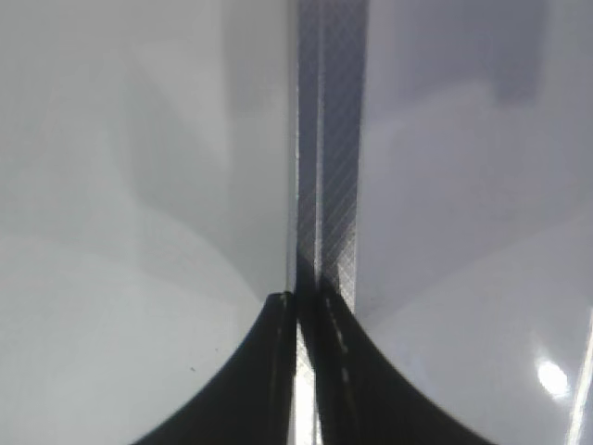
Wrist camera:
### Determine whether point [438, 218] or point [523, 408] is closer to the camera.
point [438, 218]

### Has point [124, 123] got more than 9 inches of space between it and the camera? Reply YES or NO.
NO

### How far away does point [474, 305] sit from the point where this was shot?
roughly 4.8 inches

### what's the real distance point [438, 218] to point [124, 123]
roughly 3.2 inches

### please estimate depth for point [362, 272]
roughly 4.5 inches

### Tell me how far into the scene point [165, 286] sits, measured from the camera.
roughly 4.9 inches

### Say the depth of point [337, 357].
roughly 3.4 inches

